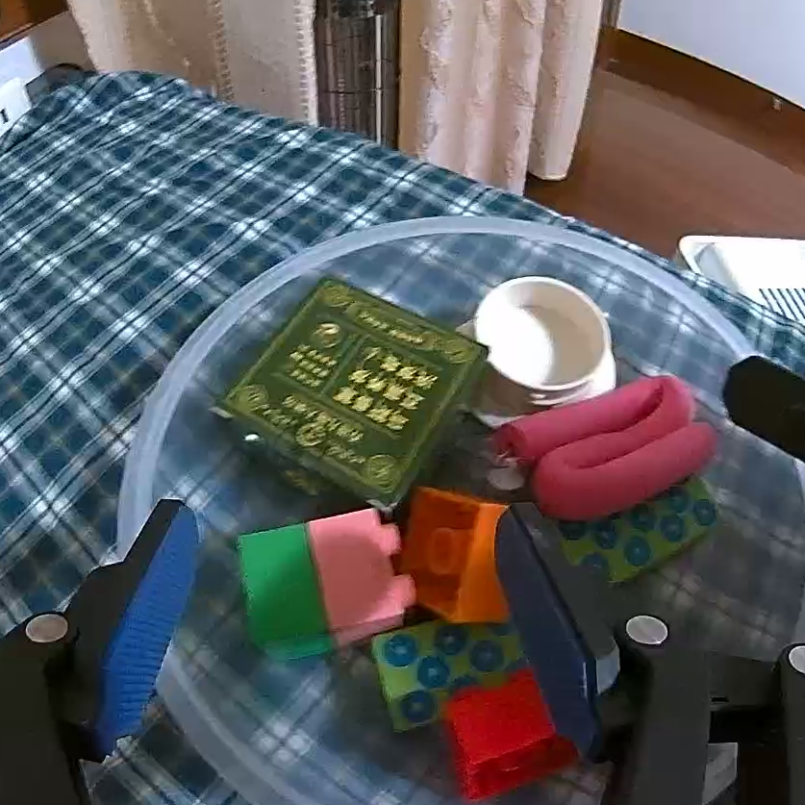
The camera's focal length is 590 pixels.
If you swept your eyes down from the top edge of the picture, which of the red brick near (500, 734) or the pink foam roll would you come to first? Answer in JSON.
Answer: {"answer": "the pink foam roll"}
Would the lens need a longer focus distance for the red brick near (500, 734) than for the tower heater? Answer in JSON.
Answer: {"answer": "no"}
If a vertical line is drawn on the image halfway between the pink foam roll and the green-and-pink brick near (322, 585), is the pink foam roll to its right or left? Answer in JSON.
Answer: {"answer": "right"}
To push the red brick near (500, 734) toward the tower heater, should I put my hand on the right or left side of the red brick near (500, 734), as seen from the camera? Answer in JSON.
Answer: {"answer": "right"}
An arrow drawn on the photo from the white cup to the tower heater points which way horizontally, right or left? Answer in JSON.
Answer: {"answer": "left"}
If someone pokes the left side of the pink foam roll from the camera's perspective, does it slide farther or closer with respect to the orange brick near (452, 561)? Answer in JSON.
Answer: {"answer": "farther"}
